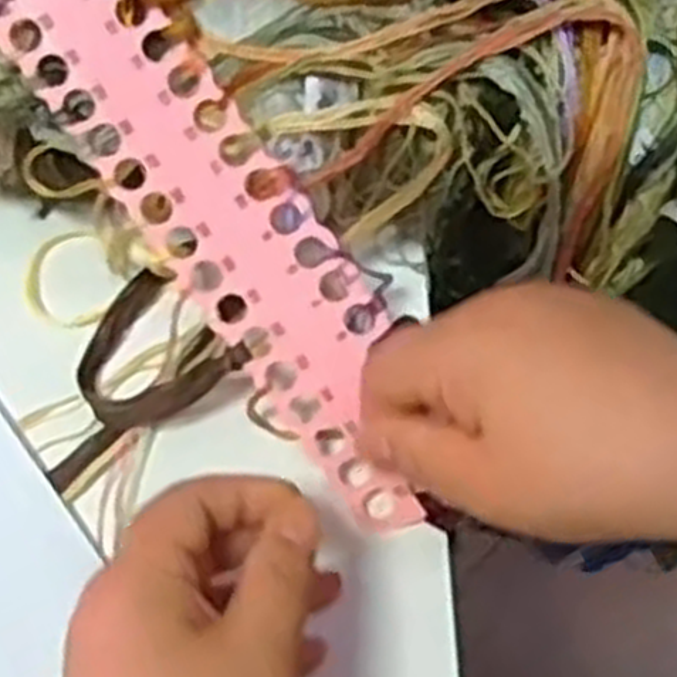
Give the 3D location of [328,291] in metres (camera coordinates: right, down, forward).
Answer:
(-0.004, -0.018, 0.433)

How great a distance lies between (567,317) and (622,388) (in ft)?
0.105

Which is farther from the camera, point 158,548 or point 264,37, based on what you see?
point 264,37

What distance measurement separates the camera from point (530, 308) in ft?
1.138

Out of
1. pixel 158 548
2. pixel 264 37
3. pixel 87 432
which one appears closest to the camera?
pixel 158 548

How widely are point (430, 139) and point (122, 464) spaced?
174mm

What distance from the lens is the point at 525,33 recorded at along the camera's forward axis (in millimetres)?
411

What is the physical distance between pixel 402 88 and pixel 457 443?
141 mm

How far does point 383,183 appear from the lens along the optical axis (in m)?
0.444

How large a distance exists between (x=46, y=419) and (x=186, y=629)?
0.153 meters

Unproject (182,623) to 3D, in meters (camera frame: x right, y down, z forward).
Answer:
(-0.045, 0.082, 0.335)

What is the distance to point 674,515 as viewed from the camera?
1.027 feet

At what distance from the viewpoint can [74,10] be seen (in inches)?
16.36

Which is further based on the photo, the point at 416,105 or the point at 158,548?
the point at 416,105

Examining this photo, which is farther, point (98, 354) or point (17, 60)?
point (98, 354)

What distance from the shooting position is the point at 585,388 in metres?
0.321

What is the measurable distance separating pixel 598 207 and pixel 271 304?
0.430 feet

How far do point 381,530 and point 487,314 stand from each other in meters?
0.126

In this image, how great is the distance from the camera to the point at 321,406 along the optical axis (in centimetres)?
44.9

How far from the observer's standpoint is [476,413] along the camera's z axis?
0.338 metres

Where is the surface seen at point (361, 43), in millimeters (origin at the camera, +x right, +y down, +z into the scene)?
(8, -109, 415)

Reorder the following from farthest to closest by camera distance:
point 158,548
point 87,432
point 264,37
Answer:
point 87,432
point 264,37
point 158,548

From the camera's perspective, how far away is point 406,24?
1.376 ft
